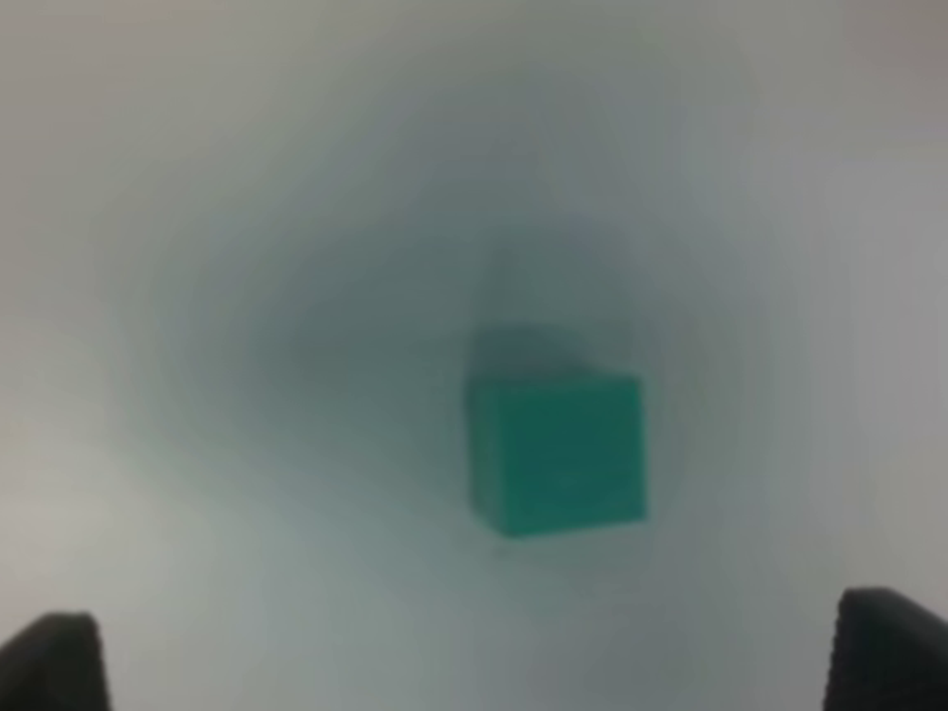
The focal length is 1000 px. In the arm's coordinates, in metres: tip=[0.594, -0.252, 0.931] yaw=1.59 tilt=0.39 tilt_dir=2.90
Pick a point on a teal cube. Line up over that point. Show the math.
Teal cube: at (554, 441)
Spot straight below the gripper: (351, 493)
Error right in the picture ≈ 0.050 m
Error up in the picture ≈ 0.016 m
Picture right, in the arm's axes = (cos(yaw), sin(yaw)) = (cos(1.59), sin(1.59)) = (-0.019, 1.000)
Picture up, in the arm's axes = (-sin(yaw), cos(yaw)) = (-1.000, -0.019)
Move = error right × picture right + error up × picture up = 0.050 × (-0.019, 1.000) + 0.016 × (-1.000, -0.019) = (-0.017, 0.050) m
Goal = tip + move = (0.594, -0.252) + (-0.017, 0.050) = (0.577, -0.202) m
Distance to move = √((-0.017)² + 0.050²) = 0.053 m
Already lined up (within 0.02 m)? 0.053 ≥ 0.02, so no
